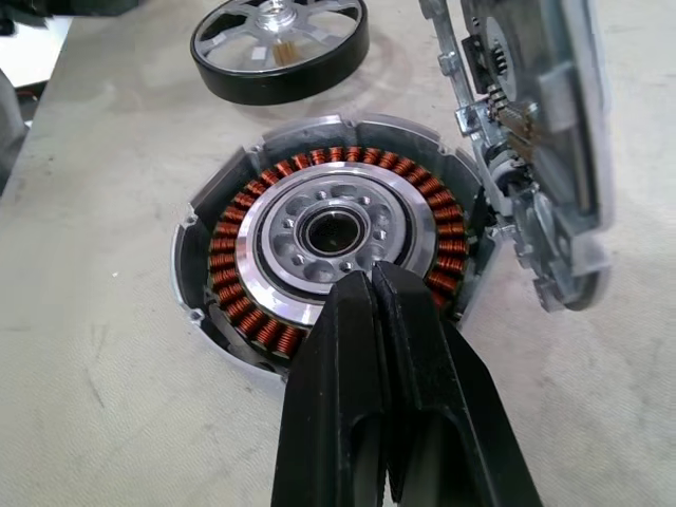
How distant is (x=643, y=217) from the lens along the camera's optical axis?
5.31 inches

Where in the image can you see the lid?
[538,148]

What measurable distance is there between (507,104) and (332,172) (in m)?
0.07

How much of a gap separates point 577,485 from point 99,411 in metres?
0.14

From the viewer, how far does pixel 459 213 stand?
0.13 metres

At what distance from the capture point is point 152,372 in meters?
0.14

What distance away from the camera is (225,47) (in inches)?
8.82

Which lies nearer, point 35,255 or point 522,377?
point 522,377

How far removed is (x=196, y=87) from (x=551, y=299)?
8.55 inches

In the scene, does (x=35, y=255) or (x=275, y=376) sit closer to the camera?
(x=275, y=376)

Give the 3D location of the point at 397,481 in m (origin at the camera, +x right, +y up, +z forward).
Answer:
(0.009, -0.035, 0.062)

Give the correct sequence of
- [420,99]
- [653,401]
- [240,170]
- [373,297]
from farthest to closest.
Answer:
1. [420,99]
2. [240,170]
3. [653,401]
4. [373,297]

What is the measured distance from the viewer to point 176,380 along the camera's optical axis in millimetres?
134

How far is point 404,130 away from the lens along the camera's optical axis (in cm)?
14.0

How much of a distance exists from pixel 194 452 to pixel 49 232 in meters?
0.12

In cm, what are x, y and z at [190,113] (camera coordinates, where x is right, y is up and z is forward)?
(-7.5, 7.0, 21.4)

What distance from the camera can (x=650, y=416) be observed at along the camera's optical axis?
0.10 meters

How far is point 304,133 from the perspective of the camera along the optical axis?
14.8 centimetres
